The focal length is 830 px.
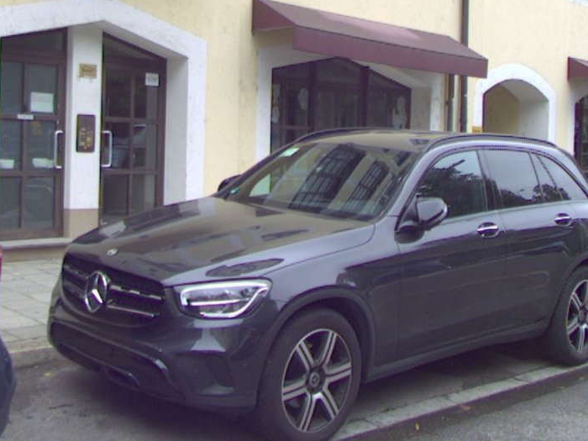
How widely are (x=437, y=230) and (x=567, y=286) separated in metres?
1.64

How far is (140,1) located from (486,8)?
8.08 m

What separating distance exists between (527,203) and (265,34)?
6.26 meters

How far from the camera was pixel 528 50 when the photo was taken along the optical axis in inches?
667

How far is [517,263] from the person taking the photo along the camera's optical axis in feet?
18.8

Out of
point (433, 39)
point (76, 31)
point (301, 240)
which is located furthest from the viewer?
point (433, 39)

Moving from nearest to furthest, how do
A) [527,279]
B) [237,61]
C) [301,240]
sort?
[301,240], [527,279], [237,61]

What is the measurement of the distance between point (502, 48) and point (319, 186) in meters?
10.6

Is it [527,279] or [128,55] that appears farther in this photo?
[128,55]

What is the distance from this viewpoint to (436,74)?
1460 cm

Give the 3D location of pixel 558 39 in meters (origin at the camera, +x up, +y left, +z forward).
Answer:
(3.67, -5.46, 17.87)

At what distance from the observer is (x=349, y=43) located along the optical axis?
37.9 feet

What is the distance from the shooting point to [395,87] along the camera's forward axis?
14406 millimetres

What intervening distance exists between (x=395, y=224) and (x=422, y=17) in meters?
10.1

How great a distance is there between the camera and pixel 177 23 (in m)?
10.2

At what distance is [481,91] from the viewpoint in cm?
1571

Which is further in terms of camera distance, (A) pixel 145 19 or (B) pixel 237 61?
(B) pixel 237 61

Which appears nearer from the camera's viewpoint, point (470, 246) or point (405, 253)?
point (405, 253)

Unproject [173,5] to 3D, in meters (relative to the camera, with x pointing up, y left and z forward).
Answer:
(2.57, 1.50, 10.11)

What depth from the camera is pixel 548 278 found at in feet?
19.7

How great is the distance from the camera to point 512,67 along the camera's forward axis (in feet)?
54.0

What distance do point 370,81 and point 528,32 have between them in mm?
4737

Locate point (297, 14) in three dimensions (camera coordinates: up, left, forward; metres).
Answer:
(2.66, -0.04, 11.10)
